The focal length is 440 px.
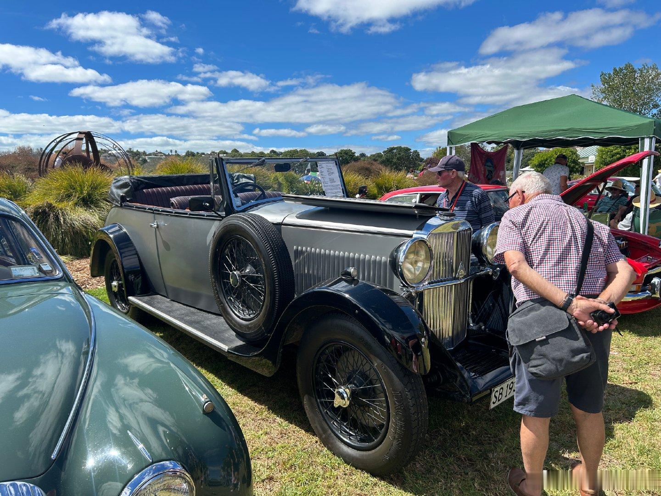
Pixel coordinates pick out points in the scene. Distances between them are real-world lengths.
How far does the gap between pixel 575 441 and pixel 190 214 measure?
11.5 feet

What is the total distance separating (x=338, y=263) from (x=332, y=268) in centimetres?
7

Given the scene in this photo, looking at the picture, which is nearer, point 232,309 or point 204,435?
point 204,435

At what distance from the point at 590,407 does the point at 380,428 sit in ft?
3.65

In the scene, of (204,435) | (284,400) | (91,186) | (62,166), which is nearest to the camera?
(204,435)

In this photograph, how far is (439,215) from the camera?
284 centimetres

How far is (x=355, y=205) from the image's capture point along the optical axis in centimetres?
302

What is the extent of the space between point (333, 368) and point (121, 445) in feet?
4.68

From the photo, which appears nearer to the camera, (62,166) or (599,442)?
(599,442)

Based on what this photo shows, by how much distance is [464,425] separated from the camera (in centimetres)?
306

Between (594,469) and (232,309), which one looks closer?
(594,469)

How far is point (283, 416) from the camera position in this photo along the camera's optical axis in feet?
10.6

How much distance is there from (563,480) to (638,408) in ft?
4.42

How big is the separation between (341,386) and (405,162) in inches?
1078

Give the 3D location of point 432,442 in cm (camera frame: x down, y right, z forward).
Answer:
(128, 67, 288)

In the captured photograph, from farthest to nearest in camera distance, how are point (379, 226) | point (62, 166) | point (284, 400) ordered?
point (62, 166) → point (284, 400) → point (379, 226)

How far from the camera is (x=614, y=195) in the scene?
8102 mm

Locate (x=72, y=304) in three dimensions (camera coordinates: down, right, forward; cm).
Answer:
(29, -134, 228)

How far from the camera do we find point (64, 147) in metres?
15.5

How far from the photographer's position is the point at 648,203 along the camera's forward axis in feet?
23.9

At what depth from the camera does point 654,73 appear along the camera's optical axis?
35.1m

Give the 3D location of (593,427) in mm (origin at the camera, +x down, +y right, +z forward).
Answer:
(930, 1366, 2270)

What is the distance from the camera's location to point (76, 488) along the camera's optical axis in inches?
52.3
